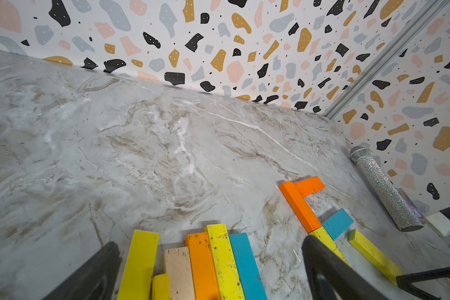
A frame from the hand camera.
I'm teleoperating. How do I nudge the gripper in its own frame to get to the bottom yellow block at pixel (157, 284)? In metres, please.
Left by 0.045 m; down by 0.098 m; forward by 0.035 m.
I'm teleoperating. How do I nudge the gripper in its own frame to get to the deep yellow block at pixel (140, 263)? In metres, please.
Left by 0.069 m; down by 0.099 m; forward by 0.054 m.
